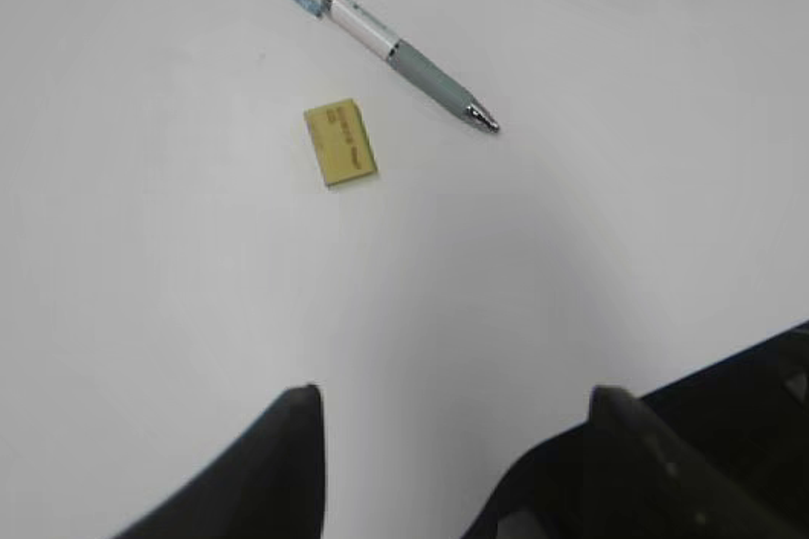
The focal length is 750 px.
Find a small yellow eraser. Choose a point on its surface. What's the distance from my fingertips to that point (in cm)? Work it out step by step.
Where the fingertips would meet: at (451, 437), depth ≈ 12.0 cm
Small yellow eraser: at (336, 129), depth ≈ 30.6 cm
Ahead = object depth − fingertip depth = 30.6 − 12.0 = 18.6 cm
Right of the fingertips ≈ -4.3 cm
Down from the fingertips ≈ -7.7 cm
Total distance = √(ahead² + right² + down²) = √(18.6² + (-4.3)² + (-7.7)²) = 20.6 cm
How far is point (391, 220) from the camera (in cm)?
31.6
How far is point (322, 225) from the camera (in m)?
0.315
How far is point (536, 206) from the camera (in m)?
0.319
